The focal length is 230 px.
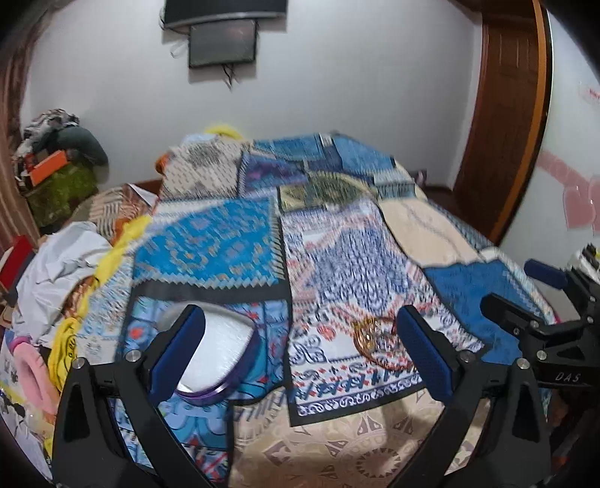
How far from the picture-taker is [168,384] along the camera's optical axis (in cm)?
6.2

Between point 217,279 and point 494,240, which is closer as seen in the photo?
point 217,279

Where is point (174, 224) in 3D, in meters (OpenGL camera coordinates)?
(-0.206, 0.028, -0.336)

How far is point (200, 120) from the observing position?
1220 mm

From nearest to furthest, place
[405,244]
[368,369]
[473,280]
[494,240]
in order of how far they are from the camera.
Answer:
[368,369], [473,280], [405,244], [494,240]

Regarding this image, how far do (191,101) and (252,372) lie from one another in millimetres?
1505

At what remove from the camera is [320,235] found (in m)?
0.34

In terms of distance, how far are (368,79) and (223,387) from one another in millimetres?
1738

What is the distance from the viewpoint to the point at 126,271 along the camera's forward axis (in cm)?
26.3

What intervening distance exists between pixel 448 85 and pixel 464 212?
1178mm

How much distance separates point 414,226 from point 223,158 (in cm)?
52.5

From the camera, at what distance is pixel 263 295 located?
269mm

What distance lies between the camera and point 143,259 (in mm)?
273

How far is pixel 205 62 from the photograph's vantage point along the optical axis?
3.067 feet

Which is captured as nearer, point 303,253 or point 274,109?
point 303,253

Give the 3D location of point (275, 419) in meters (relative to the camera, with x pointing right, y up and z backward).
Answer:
(-0.018, -0.124, -0.127)

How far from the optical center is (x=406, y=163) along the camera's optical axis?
176.1cm

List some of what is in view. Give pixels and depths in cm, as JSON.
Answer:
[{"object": "patchwork quilt", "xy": [337, 255], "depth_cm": 27.2}, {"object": "purple heart-shaped box", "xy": [221, 356], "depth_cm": 17.8}]
